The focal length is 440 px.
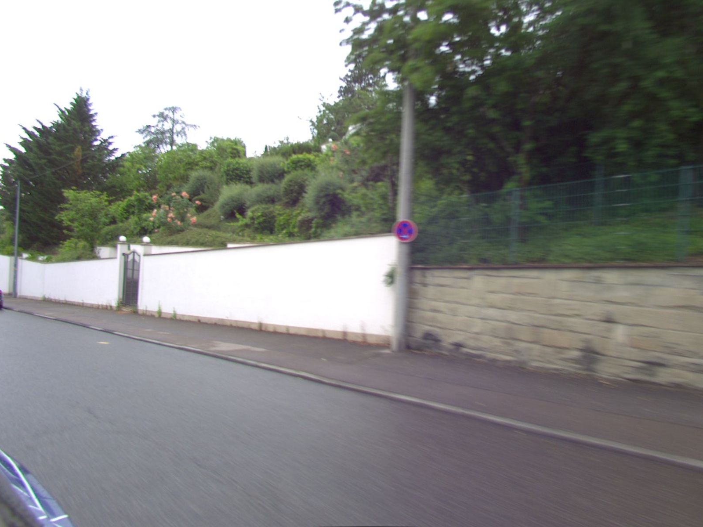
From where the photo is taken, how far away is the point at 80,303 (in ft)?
75.7

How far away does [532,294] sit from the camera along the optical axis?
6919 millimetres

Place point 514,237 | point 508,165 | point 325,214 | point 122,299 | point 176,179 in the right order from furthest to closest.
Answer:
point 176,179, point 122,299, point 325,214, point 508,165, point 514,237

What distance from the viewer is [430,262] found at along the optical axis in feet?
29.0

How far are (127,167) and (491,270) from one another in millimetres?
41701

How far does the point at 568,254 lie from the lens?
23.2 ft

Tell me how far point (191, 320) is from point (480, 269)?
1060 cm

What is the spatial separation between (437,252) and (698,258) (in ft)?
15.2

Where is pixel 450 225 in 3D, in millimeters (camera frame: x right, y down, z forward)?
(2436, -913, 10615)

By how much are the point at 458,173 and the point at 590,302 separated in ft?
11.6

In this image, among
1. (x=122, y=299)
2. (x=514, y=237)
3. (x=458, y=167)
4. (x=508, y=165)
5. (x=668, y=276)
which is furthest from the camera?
(x=122, y=299)

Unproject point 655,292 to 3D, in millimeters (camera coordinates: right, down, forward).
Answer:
(4136, 385, 5771)

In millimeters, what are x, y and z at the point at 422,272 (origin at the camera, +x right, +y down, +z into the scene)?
(1368, 179, 8424)

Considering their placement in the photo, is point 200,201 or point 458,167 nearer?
point 458,167

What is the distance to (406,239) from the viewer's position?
8235 millimetres

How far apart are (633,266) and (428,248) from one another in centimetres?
462

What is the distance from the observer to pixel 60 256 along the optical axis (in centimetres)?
3116

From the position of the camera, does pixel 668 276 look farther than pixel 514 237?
No

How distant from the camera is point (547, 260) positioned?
24.0ft

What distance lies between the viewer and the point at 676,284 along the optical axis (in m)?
5.63

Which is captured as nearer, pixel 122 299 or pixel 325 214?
pixel 325 214

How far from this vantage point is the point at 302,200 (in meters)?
17.7

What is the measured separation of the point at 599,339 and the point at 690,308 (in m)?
1.16
